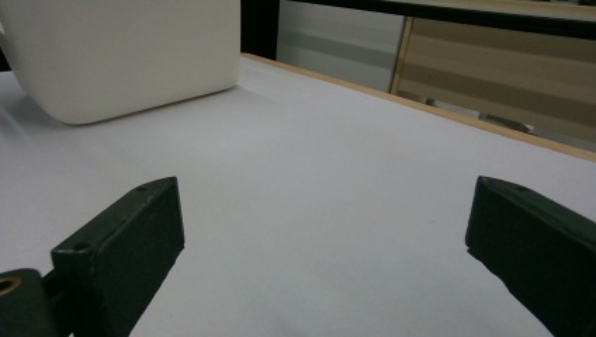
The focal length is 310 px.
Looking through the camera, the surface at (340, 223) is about 22.2cm away.
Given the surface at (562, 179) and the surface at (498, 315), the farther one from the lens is the surface at (562, 179).
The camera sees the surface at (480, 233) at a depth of 8.9cm.
